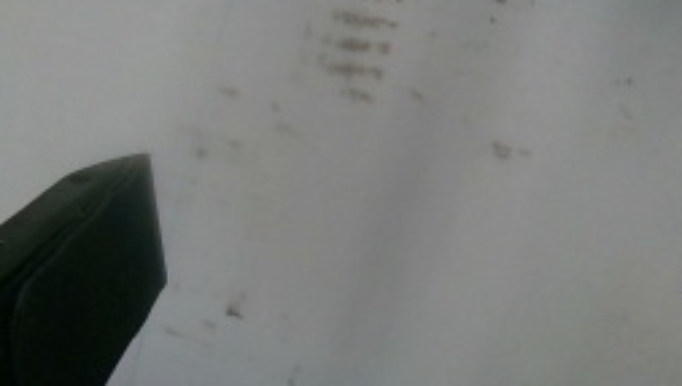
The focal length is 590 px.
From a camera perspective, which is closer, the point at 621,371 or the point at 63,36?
the point at 621,371

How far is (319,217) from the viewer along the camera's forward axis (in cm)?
27.0

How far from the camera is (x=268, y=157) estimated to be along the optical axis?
270 millimetres

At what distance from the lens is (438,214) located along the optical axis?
261mm

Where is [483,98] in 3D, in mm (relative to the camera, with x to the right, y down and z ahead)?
(63, -41, 251)

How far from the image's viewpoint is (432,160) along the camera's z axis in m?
0.258

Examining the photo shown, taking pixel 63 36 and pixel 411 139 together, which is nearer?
pixel 411 139

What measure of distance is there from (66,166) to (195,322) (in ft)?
0.321

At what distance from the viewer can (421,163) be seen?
25.9cm

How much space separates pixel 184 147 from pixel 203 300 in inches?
2.88

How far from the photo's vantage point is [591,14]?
24.0 centimetres

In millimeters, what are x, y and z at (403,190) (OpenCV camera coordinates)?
(28, -1, 262)

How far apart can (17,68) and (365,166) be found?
0.575 ft

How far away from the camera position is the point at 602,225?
0.250 metres

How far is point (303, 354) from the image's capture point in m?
0.279

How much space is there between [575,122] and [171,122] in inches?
7.19

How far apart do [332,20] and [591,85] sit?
11.6cm

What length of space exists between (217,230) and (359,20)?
0.384 feet

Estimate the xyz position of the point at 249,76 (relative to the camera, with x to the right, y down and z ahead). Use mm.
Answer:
(-42, -53, 267)

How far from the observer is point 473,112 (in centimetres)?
25.3
